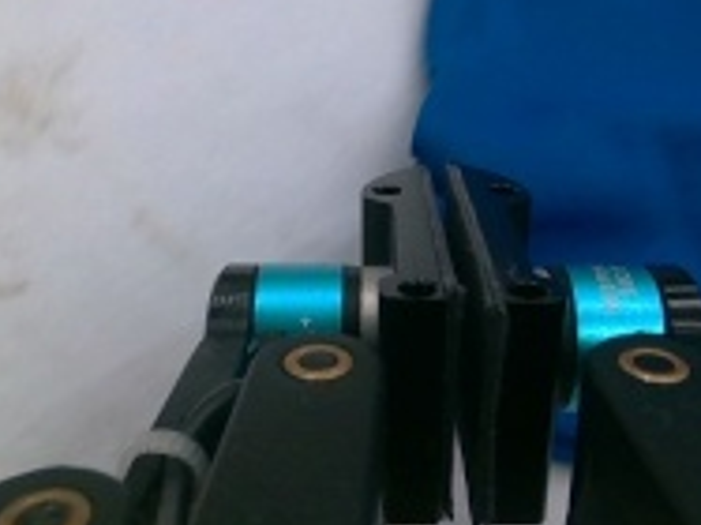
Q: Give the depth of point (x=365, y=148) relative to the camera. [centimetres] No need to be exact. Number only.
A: 14
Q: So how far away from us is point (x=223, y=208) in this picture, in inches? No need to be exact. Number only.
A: 5
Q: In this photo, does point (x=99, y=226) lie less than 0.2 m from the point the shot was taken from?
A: Yes.
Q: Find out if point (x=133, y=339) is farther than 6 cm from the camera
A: Yes.
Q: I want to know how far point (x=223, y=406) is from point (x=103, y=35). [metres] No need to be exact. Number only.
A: 0.09
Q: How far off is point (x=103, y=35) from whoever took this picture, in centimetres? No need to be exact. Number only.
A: 14
